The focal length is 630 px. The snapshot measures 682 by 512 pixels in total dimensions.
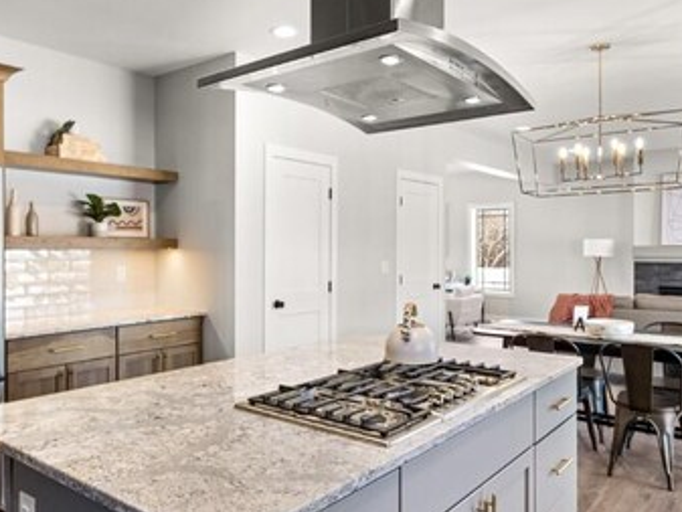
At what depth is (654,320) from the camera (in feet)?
18.2

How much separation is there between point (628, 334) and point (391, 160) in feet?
7.82

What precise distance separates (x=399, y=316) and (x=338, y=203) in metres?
1.30

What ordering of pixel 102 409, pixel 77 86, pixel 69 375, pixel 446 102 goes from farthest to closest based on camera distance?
pixel 77 86, pixel 69 375, pixel 446 102, pixel 102 409

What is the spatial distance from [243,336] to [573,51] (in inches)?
115

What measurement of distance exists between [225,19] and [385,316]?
113 inches

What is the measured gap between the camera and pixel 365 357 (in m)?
2.58

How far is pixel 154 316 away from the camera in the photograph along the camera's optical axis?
3949 millimetres

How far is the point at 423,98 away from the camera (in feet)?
7.23

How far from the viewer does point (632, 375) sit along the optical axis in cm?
369

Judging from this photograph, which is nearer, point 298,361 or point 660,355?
point 298,361

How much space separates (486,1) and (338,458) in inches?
113

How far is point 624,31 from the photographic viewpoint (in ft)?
13.0

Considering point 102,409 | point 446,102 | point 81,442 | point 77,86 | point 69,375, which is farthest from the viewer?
point 77,86

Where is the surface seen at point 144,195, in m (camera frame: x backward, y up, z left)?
(-4.53, 0.44, 1.44)

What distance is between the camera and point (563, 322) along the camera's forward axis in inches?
278

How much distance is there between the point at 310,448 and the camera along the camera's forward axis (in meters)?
1.40

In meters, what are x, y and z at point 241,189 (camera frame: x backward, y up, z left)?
(-4.13, 0.44, 0.66)

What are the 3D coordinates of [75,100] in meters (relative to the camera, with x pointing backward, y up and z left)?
(-4.21, 1.06, 1.81)

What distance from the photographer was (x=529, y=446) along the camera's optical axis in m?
2.12

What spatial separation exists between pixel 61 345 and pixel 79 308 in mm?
805
